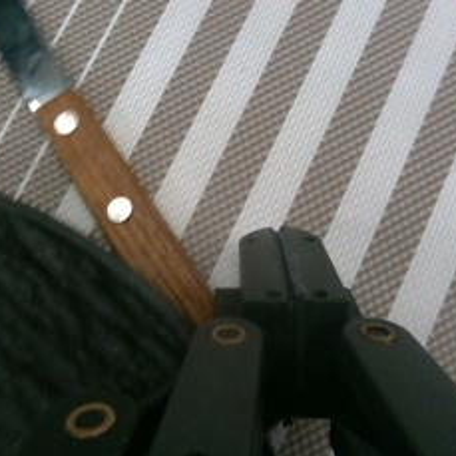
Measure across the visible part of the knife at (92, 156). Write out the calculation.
True span ≈ 1.3 cm
Edges: (68, 172), (112, 143)
Apparent span = √((112 − 68)² + (172 − 143)²) = 53 px
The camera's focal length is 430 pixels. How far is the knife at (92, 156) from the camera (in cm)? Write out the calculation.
Depth = focal length × true span / apparent span = 430 × 1.3 / 53 = 10.5 cm
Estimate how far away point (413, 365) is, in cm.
6.2
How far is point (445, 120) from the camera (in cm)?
11.5
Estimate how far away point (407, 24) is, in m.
0.120
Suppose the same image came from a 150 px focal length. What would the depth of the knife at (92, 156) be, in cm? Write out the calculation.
Depth = focal length × true span / apparent span = 150 × 1.3 / 53 = 3.7 cm
